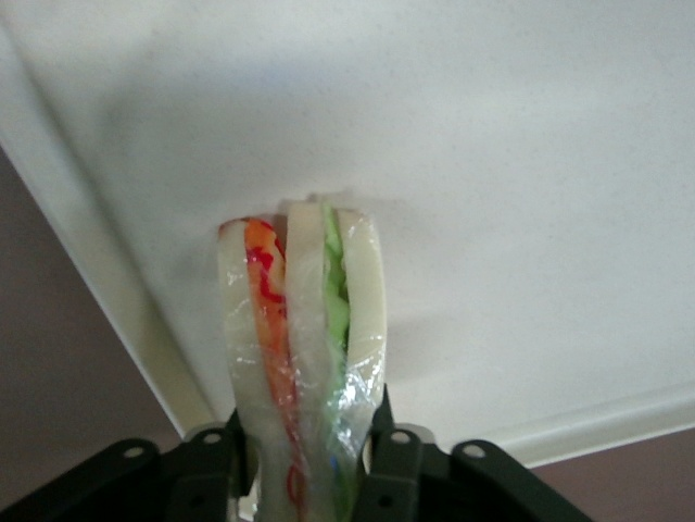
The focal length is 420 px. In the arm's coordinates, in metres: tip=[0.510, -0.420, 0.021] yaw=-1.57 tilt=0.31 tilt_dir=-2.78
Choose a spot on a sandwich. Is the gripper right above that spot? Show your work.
Sandwich: at (301, 358)
Where the gripper would land: (316, 370)
Error right in the picture: about -0.005 m
Error up in the picture: about 0.041 m
Picture right, in the arm's axes = (cos(yaw), sin(yaw)) = (cos(-1.57), sin(-1.57)) = (0.001, -1.000)
Picture up, in the arm's axes = (-sin(yaw), cos(yaw)) = (1.000, 0.001)
Move = error right * picture right + error up * picture up = -0.005 * (0.001, -1.000) + 0.041 * (1.000, 0.001) = (0.041, 0.005) m
Target = tip + move = (0.510, -0.420) + (0.041, 0.005) = (0.551, -0.415) m
Length of the move = sqrt(0.041^2 + 0.005^2) = 0.041 m
Lined up (within 0.02 m)? 0.041 >= 0.02, so no
